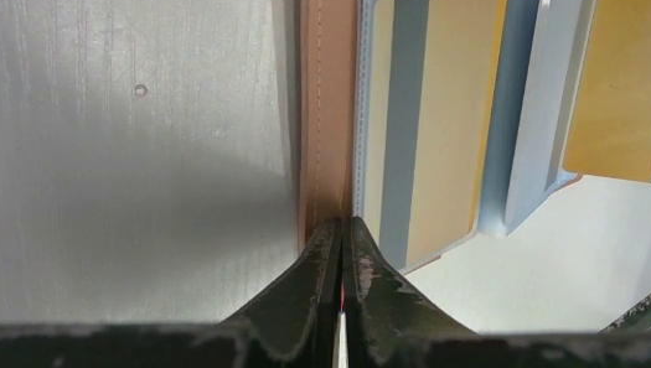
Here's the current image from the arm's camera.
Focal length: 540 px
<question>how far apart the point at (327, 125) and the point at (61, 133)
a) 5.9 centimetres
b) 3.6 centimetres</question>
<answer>a</answer>
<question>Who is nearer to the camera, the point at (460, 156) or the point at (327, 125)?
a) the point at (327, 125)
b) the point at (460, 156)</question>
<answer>a</answer>
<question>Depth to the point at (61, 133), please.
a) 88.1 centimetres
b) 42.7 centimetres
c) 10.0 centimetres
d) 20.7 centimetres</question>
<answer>c</answer>
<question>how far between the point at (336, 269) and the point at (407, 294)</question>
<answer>2.2 centimetres</answer>
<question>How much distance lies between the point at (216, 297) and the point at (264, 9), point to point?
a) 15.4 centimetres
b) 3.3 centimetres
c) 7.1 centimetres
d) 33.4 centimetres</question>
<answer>c</answer>
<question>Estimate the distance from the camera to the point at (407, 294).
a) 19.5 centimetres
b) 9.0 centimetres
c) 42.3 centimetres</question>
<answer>b</answer>
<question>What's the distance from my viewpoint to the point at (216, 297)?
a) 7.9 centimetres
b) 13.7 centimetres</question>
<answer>b</answer>
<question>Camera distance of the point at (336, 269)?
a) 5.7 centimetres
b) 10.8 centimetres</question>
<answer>b</answer>
